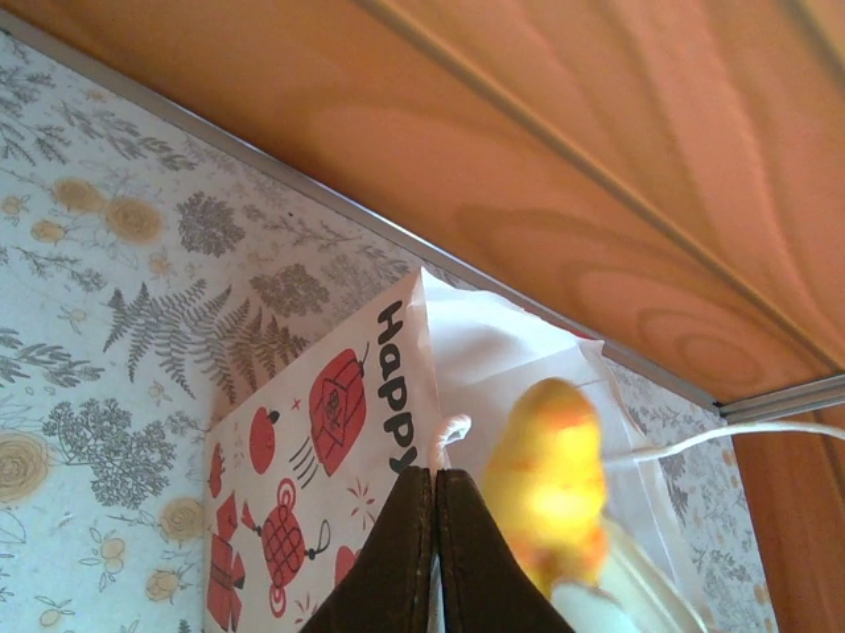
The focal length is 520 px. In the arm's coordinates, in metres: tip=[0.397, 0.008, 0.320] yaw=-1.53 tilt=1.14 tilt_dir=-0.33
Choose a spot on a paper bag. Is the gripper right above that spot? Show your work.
Paper bag: at (306, 460)
Spot straight below the gripper: (114, 583)
Gap right in the image ≈ 0.035 m
Gap up in the image ≈ 0.042 m
Image right, in the arm's axes = (cos(yaw), sin(yaw)) = (cos(-1.53), sin(-1.53)) = (0.041, -0.999)
Image up, in the arm's axes = (-sin(yaw), cos(yaw)) = (0.999, 0.041)
Move = gap right · image right + gap up · image up = 0.035 · (0.041, -0.999) + 0.042 · (0.999, 0.041) = (0.043, -0.033) m
Goal = tip + move = (0.397, 0.008) + (0.043, -0.033) = (0.440, -0.025) m
Distance to move = √(0.043² + (-0.033)²) = 0.054 m
Lined up (within 0.02 m)? 0.054 ≥ 0.02, so no
